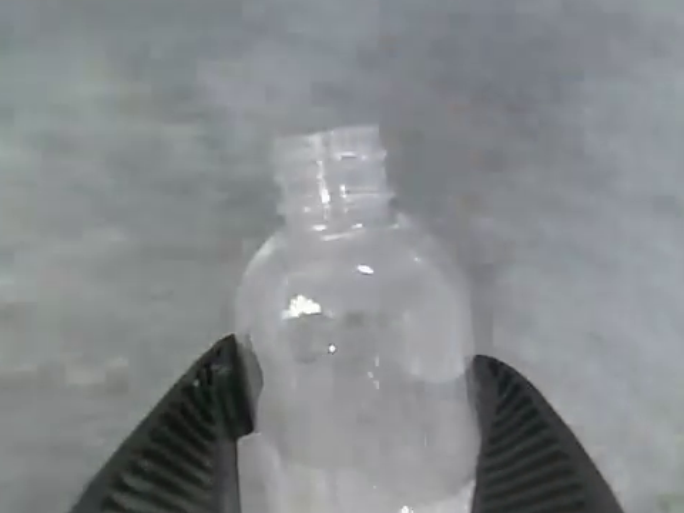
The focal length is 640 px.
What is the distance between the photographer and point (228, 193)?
0.692 feet

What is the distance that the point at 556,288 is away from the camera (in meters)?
0.235

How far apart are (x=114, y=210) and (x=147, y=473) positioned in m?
0.127

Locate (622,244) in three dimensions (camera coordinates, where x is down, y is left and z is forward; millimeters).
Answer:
(-5, -107, 238)

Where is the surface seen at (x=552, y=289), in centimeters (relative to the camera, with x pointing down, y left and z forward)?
(1.3, -7.9, 23.5)

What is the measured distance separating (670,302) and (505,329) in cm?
7.0

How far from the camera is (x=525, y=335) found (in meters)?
0.235

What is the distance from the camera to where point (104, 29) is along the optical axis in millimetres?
199

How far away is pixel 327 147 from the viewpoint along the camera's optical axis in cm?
21.3

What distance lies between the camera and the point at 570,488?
0.089 m

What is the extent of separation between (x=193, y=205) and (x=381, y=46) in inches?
3.17

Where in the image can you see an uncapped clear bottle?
[351,277]

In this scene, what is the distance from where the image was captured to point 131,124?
0.669 ft

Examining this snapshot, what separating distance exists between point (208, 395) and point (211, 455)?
14mm

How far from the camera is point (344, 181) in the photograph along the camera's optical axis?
21.4cm
